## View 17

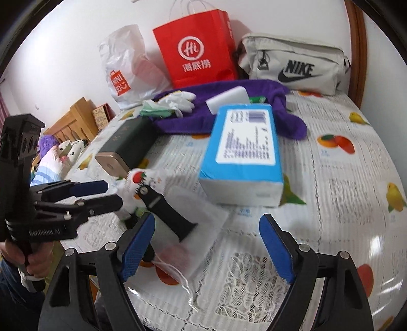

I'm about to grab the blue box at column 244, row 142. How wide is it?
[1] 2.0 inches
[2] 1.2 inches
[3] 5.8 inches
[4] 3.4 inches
[4] 3.4 inches

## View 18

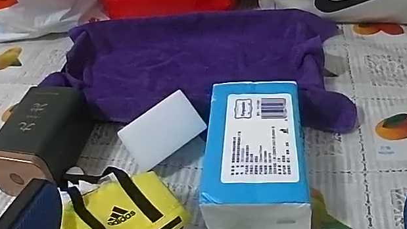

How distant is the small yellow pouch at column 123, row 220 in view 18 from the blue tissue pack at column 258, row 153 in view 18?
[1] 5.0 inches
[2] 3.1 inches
[1] 5.0 inches

